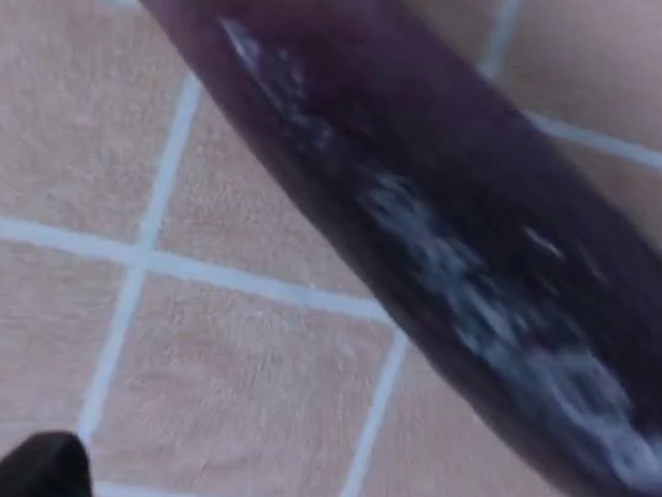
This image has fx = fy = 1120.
Operator: Check the photo: how much farther is the point at [298, 429] than the point at [319, 43] in inches? Answer in JSON.
Robot: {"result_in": 1.7}
Operator: Please give distance of the point at [558, 62] from the point at [319, 43]. (Unit: inches) Answer in JSON.
Robot: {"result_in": 2.5}
Operator: please estimate depth for the point at [215, 229]
(Unit: inches) Answer in JSON.
Robot: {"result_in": 7.5}
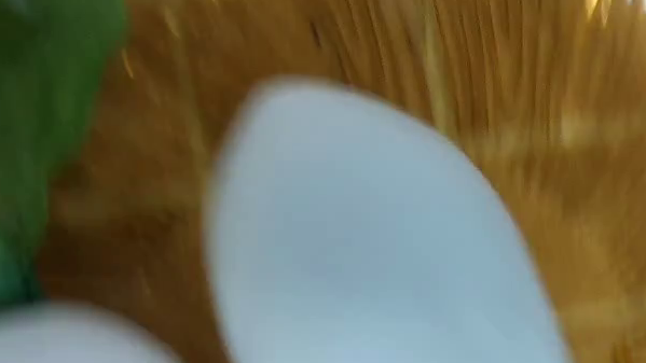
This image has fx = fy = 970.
Operator: Please give distance of the point at [214, 252] from the point at [84, 309]. (Unit: inches) Answer in JSON.
Robot: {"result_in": 1.0}
Operator: please estimate depth for the point at [512, 50]
(Unit: inches) Answer in JSON.
Robot: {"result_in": 7.3}
